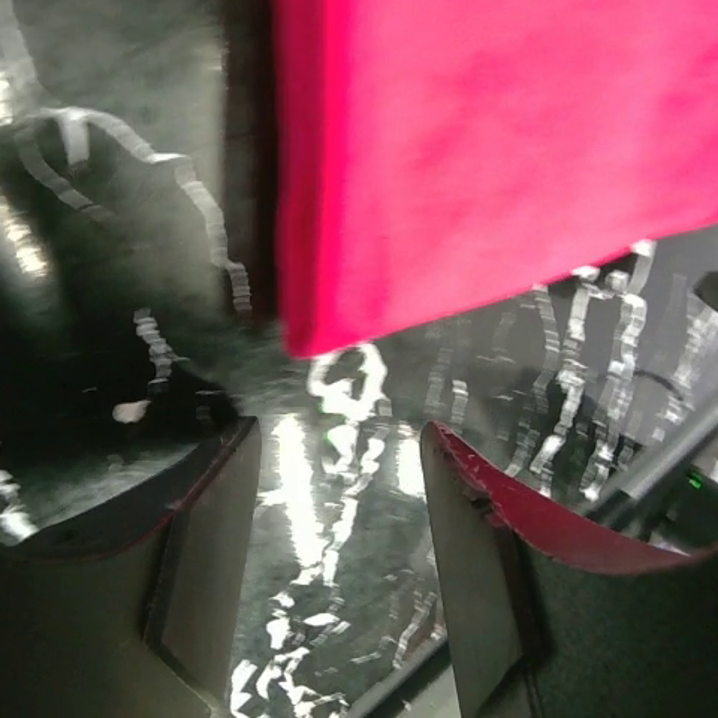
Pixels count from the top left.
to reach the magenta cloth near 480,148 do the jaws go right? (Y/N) Y
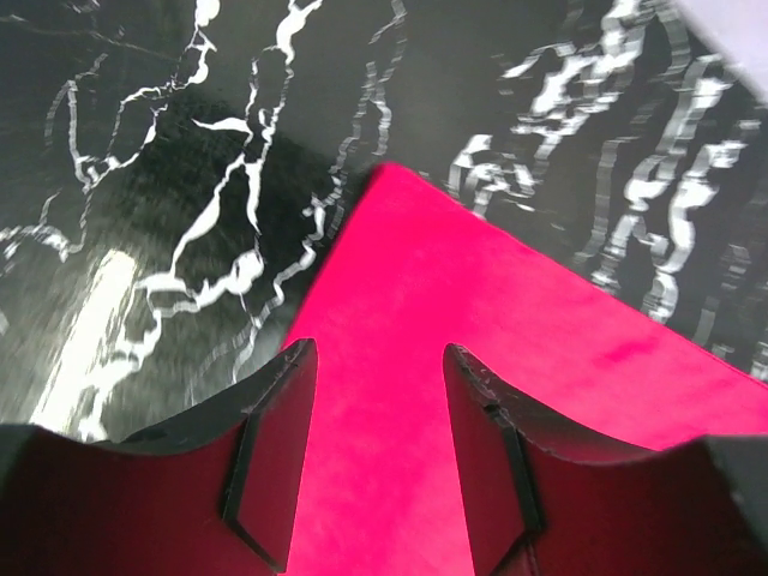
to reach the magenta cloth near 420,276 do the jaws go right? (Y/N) Y
